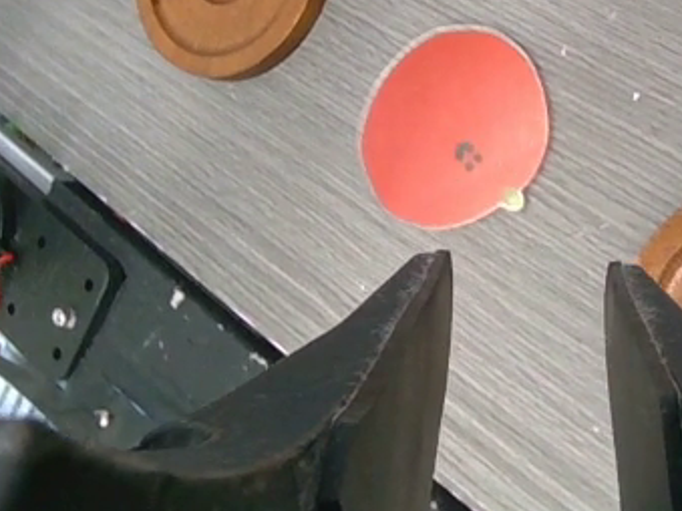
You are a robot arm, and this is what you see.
[request] Okay, how far behind the spot at pixel x=322, y=505 does the spot at pixel x=353, y=149 sit? (Unit: m)
[reply] About 0.314 meters
[request] Okay, how far behind the spot at pixel x=660, y=145 does the spot at pixel x=155, y=282 sit? (Unit: m)
[reply] About 0.146 meters
[request] Okay, how far behind the spot at pixel x=487, y=37 does the spot at pixel x=202, y=266 sit? (Unit: m)
[reply] About 0.092 meters
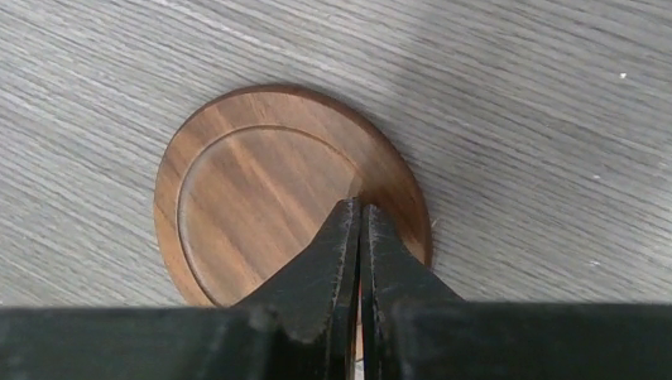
[request] Okay, how far behind the spot at pixel x=488, y=105 does the spot at pixel x=39, y=128 sit? (Unit: m)
[reply] About 0.059 meters
[request] Okay, how far behind the spot at pixel x=579, y=120 does the spot at pixel x=61, y=147 sit? (Unit: m)
[reply] About 0.065 meters
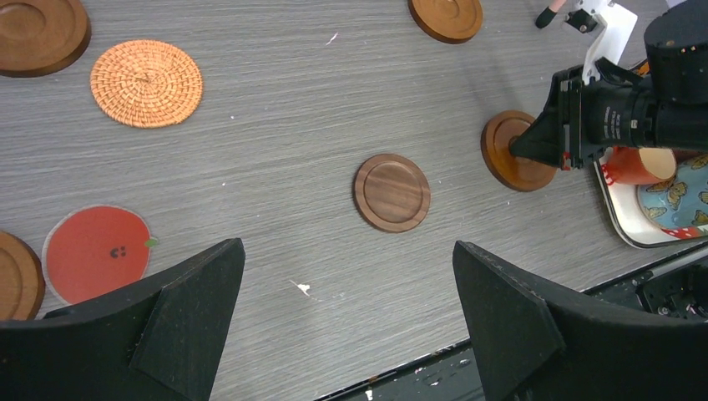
[request] Okay, how far behind the spot at pixel x=593, y=306 does the spot at pixel x=129, y=119 sit? (Unit: m)
[reply] About 0.263 meters
